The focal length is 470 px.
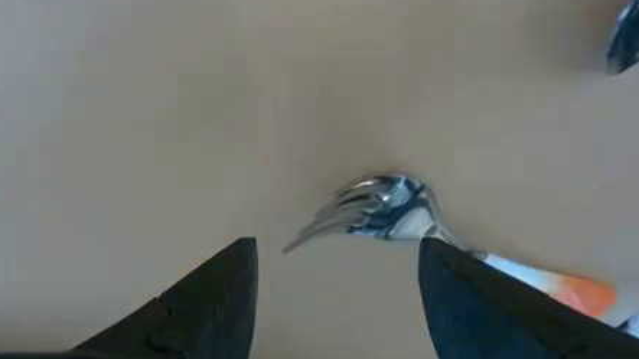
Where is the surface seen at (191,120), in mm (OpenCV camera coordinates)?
(-34, -16, 122)

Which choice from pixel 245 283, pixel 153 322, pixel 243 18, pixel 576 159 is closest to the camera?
pixel 153 322

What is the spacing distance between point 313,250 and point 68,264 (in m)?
0.080

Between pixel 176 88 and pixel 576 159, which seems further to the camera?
pixel 576 159

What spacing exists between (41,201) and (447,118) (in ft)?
0.400

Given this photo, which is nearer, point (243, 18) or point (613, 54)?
point (243, 18)

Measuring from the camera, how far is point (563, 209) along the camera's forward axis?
0.662 ft

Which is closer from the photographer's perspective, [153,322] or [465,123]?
[153,322]

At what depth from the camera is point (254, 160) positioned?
13.6cm

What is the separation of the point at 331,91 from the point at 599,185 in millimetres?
135

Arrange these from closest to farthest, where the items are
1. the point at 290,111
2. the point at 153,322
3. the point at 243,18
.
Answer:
the point at 153,322 < the point at 243,18 < the point at 290,111

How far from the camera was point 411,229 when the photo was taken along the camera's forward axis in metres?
0.171

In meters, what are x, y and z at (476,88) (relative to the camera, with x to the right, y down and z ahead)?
(0.049, -0.028, 0.147)

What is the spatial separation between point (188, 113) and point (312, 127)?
0.036 meters

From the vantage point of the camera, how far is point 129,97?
113 millimetres

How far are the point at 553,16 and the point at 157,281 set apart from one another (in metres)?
0.148

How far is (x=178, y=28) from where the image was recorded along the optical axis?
0.107 m

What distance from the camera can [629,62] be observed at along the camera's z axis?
155 mm

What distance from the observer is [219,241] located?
0.496 ft

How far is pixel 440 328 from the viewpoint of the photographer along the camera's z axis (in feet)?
0.309

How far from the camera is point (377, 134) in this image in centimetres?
14.6

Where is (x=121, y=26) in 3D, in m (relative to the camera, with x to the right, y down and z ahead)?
(-0.045, -0.034, 0.103)

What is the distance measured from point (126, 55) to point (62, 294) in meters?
0.083
